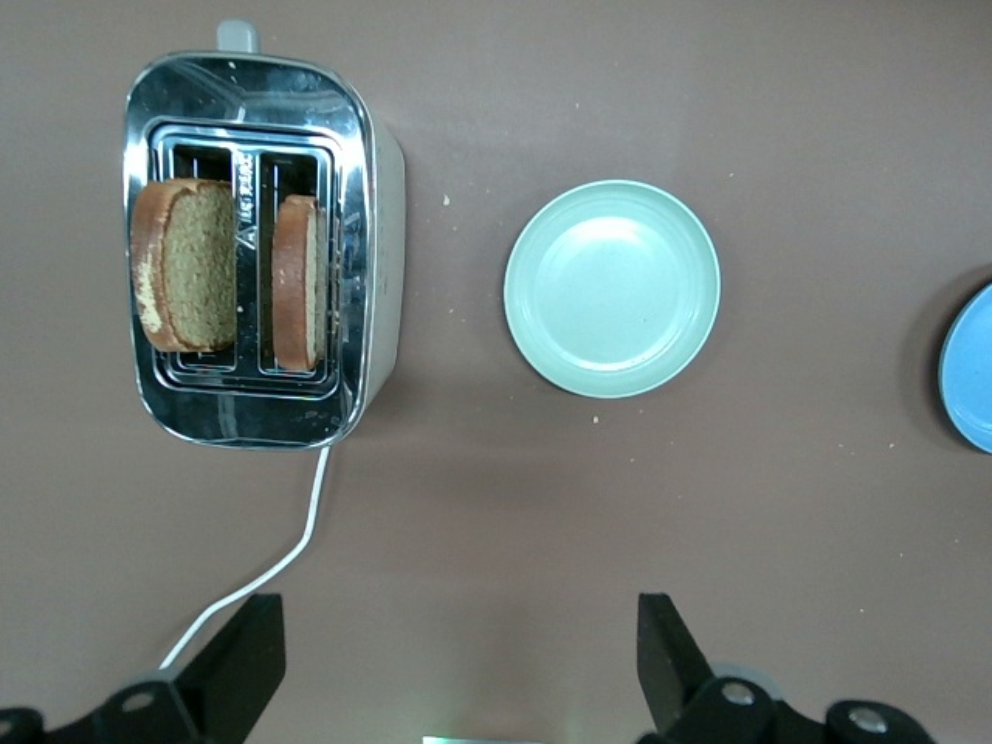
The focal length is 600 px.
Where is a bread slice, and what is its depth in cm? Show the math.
Position in the image: (183, 216)
Opposite edges: (181, 178), (184, 350)
Apparent span = √((184 - 181)² + (350 - 178)²) = 172 px
Physical span ≈ 10.0 cm
Depth = focal length × physical span / apparent span = 600 × 10.0 / 172 = 34.9 cm
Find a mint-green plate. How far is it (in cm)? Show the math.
Position in the image: (611, 290)
Opposite edges: (504, 289), (719, 289)
Apparent span = 719 - 504 = 215 px
Physical span ≈ 19.8 cm
Depth = focal length × physical span / apparent span = 600 × 19.8 / 215 = 55.3 cm
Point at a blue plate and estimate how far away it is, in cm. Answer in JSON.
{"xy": [966, 360], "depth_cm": 59.1}
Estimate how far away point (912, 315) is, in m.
0.587
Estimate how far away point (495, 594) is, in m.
0.634
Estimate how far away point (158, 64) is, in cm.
34.9
